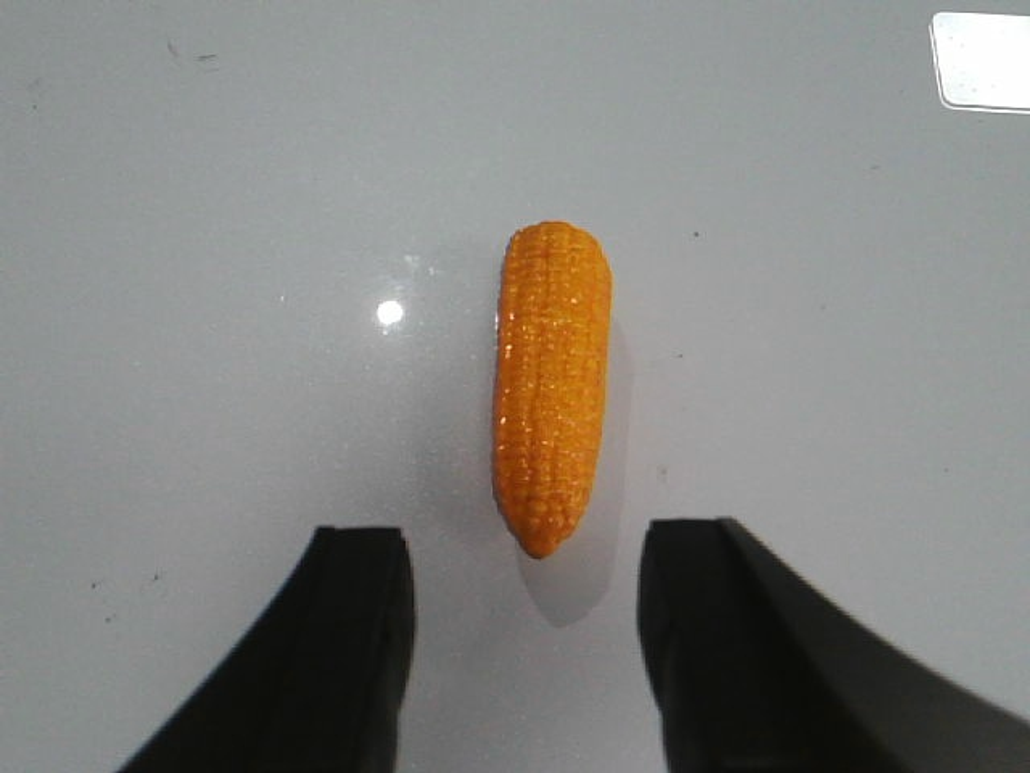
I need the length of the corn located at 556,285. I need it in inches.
5.2 in
